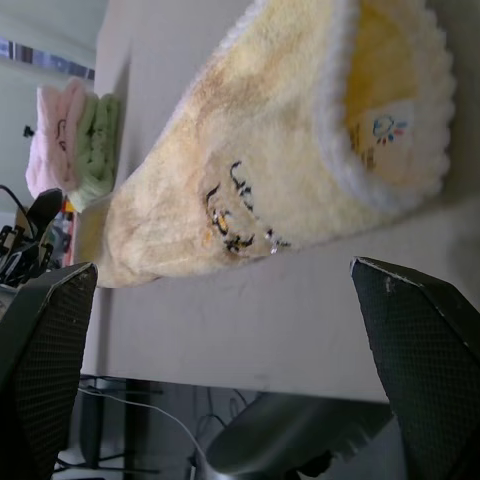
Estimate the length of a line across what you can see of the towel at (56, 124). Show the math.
True size ≈ 12.5 cm
Opposite edges: (51, 187), (59, 91)
Size in pixels = √((59 − 51)² + (187 − 91)²) = 96 px
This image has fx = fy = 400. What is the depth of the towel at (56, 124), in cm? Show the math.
Depth = focal length × true size / size in pixels = 400 × 12.5 / 96 = 52.1 cm
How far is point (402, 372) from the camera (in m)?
0.081
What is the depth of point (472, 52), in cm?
9.9
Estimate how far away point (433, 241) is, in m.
0.106
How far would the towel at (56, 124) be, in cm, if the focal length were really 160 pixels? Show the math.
Depth = focal length × true size / size in pixels = 160 × 12.5 / 96 = 20.8 cm
